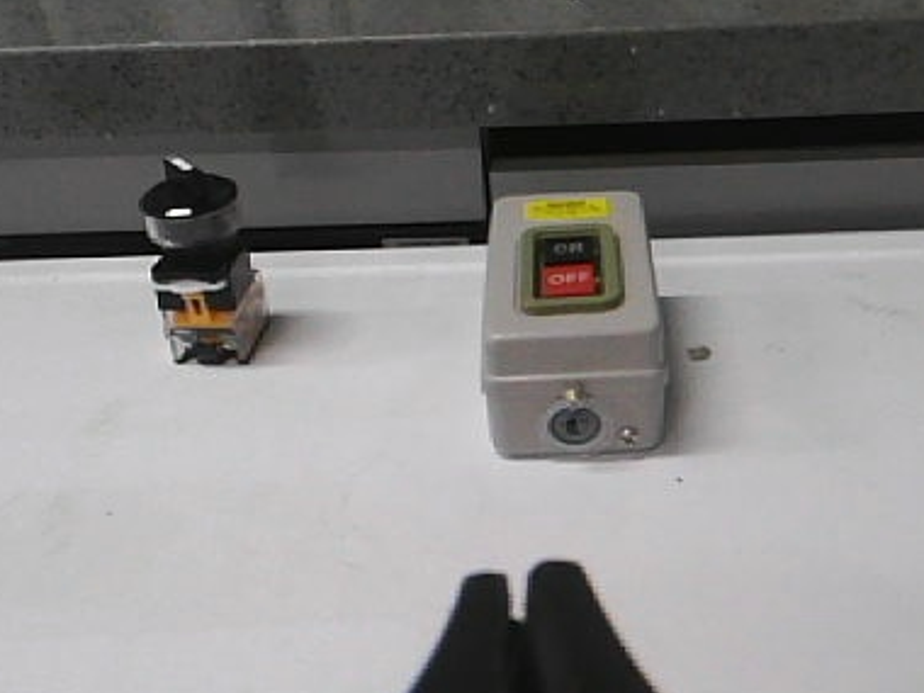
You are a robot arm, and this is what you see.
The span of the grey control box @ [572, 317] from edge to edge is 54 mm.
